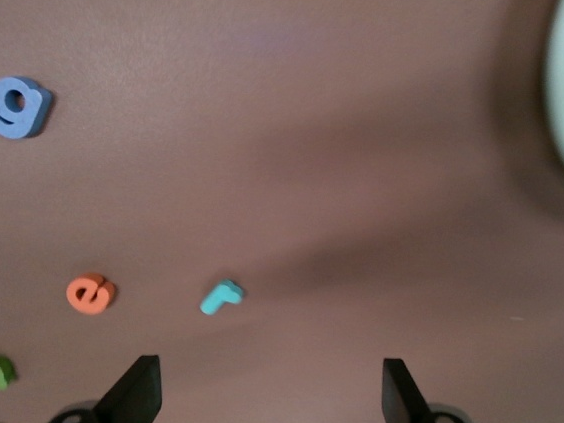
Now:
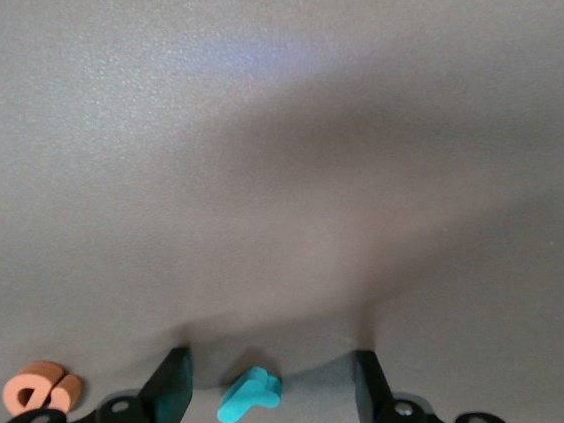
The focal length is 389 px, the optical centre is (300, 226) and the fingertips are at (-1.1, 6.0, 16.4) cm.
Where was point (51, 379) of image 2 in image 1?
[97, 282]
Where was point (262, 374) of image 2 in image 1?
[230, 283]
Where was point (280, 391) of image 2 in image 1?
[242, 294]
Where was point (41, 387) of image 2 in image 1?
[91, 287]
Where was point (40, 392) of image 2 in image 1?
[90, 290]
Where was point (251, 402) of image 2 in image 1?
[223, 300]
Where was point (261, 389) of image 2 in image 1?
[229, 290]
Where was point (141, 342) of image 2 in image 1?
[154, 262]
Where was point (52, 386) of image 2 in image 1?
[98, 286]
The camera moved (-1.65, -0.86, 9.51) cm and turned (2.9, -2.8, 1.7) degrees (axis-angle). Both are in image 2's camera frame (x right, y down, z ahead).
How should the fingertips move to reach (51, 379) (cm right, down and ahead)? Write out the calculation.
In image 1: (97, 282)
Lens distortion: small
Without the rotation = (97, 282) rotated by (-2.9, 2.8, -1.7) degrees = (121, 306)
Disparity in y = 306 - 379 = -73 px
Pixels from centre = 306 - 226 = 80 px
Depth = (focal length * move down - pixels from centre * move ahead) / disparity = (389 * (-0.86) - 80 * 9.51) / (-73) = (-334.54 - 760.8) / (-73) = -1095.34 / (-73) = 15.0 cm
Right of the camera = (x - centre x) * depth / focal length = (51 - 300) * 15.0 / 389 = -9.6 cm
Down from the camera = (y - centre y) * depth / focal length = (379 - 226) * 15.0 / 389 = 5.9 cm
From the fingertips = (right, down, depth) - fingertips = (-9.6, 5.9, 15.0) - (-1.1, 6.0, 16.4) = (-8.5, -0.1, -1.4) cm
Would the fingertips close on that exact spot? no
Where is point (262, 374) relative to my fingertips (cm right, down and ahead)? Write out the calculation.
In image 1: (230, 283)
Lens distortion: small
Without the rotation = (230, 283) rotated by (-2.9, 2.8, -1.7) degrees = (251, 305)
Disparity in y = 305 - 374 = -69 px
Pixels from centre = 305 - 226 = 79 px
Depth = (focal length * move down - pixels from centre * move ahead) / disparity = (389 * (-0.86) - 79 * 9.51) / (-69) = (-334.54 - 751.29) / (-69) = -1085.83 / (-69) = 15.7 cm
Right of the camera = (x - centre x) * depth / focal length = (262 - 300) * 15.7 / 389 = -1.5 cm
Down from the camera = (y - centre y) * depth / focal length = (374 - 226) * 15.7 / 389 = 6.0 cm
From the fingertips = (right, down, depth) - fingertips = (-1.5, 6.0, 15.7) - (-1.1, 6.0, 16.4) = (-0.4, 0.0, -0.7) cm
Would the fingertips close on that exact spot? yes
